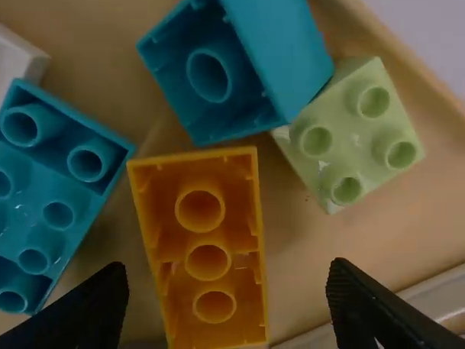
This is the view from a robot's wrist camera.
> If the blue block at [282, 43] were moved halfway toward the pale green block at [357, 138], would it then be left of the pale green block at [357, 138] in the camera's view?
A. no
B. yes
B
> Were both items moved onto the same ray from the camera without changing their distances, which would be the occluder, the blue block at [282, 43] or the orange block at [243, 318]?
A. the blue block
B. the orange block
A
> If the pale green block at [357, 138] is to end up where the orange block at [243, 318] is now, must it go left or right in the camera view?
A. right
B. left
B
> To make the blue block at [282, 43] as far from the camera as the orange block at [243, 318], which way would the blue block at [282, 43] need to move, toward the camera or away from the camera?
A. toward the camera
B. away from the camera
B
